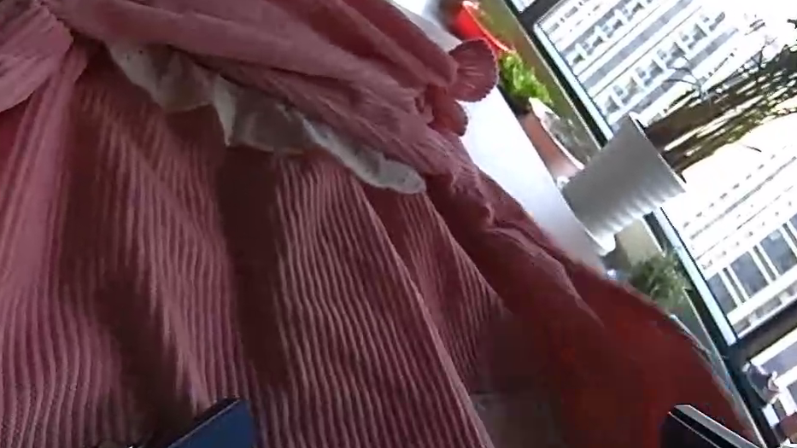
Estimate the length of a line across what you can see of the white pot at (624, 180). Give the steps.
Physical span ≈ 24.5 cm
Edge pixels: (596, 155), (642, 216)
Apparent span = √((642 − 596)² + (216 − 155)²) = 76 px
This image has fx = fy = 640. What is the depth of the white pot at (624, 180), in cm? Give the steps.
Distance from the camera = focal length × physical span ÷ apparent span = 640 × 24.5 ÷ 76 = 206.3 cm
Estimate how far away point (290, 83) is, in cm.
21.8
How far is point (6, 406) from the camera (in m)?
0.105
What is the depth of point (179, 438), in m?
0.103
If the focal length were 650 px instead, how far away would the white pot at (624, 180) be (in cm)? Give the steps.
Distance from the camera = focal length × physical span ÷ apparent span = 650 × 24.5 ÷ 76 = 209.5 cm
